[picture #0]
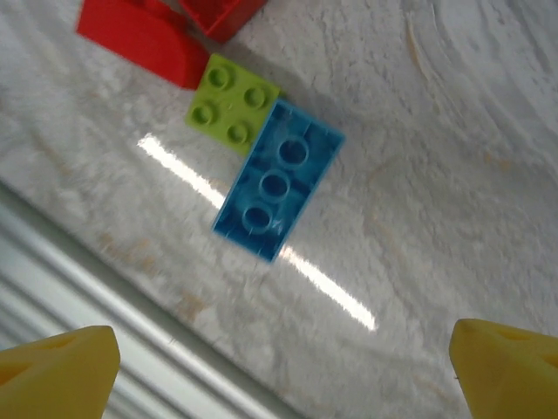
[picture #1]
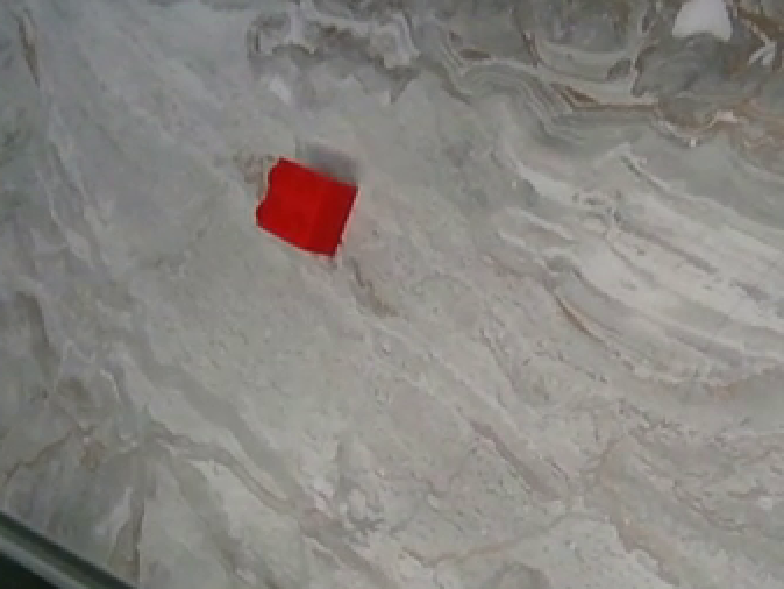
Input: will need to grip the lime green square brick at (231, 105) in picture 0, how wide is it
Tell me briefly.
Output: Just about 1.2 inches.
